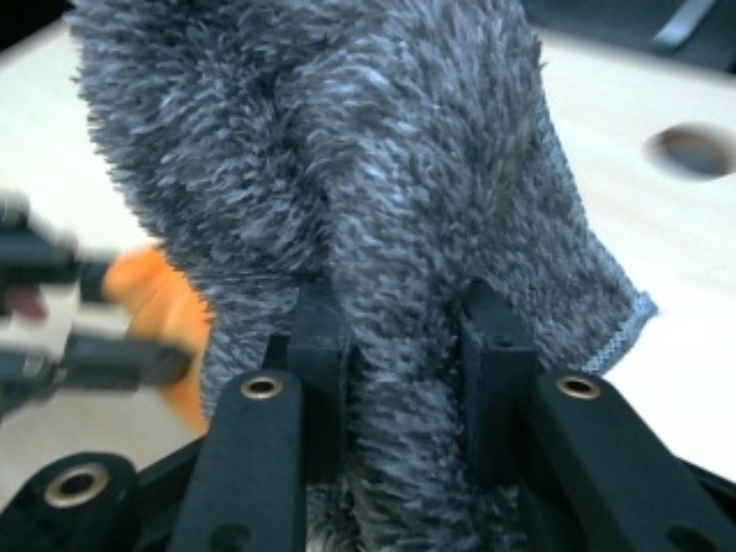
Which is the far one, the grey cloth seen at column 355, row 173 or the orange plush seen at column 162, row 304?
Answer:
The orange plush
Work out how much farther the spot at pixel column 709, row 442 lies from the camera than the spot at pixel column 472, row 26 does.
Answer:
Approximately 14.4 cm
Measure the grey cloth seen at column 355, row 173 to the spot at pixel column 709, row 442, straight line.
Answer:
Approximately 22.3 cm
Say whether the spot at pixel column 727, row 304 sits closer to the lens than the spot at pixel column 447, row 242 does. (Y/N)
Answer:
N
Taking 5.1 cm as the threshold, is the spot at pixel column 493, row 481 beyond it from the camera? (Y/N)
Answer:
Y
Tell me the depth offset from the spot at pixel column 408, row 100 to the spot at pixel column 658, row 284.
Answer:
Approximately 19.2 cm
